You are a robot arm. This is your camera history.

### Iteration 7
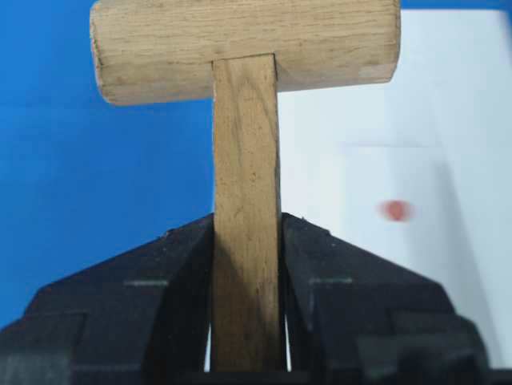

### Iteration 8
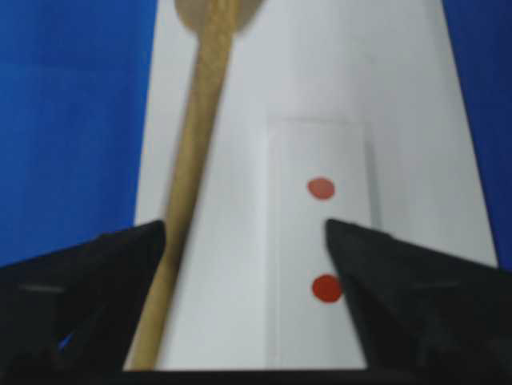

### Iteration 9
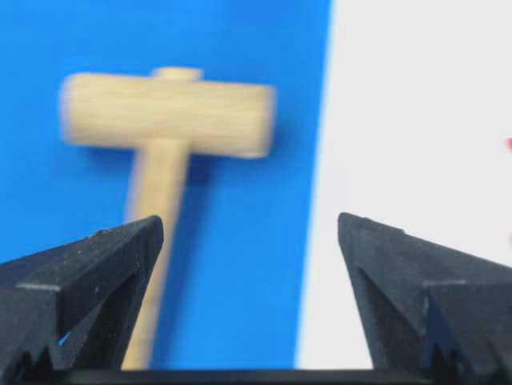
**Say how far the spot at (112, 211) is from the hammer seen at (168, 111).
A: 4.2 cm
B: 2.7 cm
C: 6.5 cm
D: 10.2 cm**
C

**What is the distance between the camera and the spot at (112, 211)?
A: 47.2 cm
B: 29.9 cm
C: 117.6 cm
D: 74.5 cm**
B

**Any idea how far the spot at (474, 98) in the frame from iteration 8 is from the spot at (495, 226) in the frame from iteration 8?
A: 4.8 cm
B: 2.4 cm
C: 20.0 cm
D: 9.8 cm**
D

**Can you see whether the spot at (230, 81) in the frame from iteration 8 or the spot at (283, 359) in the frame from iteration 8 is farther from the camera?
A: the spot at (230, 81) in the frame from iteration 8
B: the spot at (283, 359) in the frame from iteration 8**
A

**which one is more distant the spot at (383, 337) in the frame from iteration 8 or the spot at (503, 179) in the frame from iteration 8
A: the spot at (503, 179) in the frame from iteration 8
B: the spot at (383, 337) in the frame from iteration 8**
A

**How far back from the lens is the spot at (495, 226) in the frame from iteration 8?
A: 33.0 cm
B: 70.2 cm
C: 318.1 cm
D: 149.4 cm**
A

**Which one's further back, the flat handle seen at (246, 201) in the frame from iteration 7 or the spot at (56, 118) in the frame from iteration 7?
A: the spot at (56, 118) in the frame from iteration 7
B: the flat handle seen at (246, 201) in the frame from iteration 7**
A

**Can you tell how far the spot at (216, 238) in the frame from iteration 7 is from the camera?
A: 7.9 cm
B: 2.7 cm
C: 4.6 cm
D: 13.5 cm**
D

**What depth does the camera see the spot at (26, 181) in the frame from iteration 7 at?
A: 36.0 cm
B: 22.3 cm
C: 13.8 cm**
A

